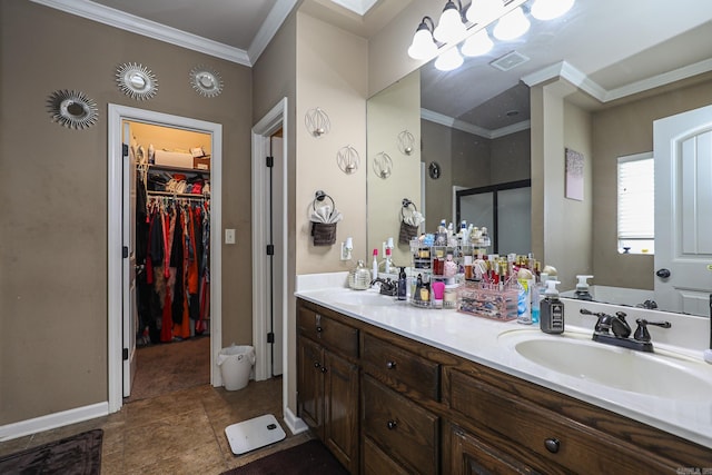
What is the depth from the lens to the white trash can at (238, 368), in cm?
255.3
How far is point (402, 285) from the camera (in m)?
1.79
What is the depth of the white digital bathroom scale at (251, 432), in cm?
198.3
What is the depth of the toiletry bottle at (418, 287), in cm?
162.0
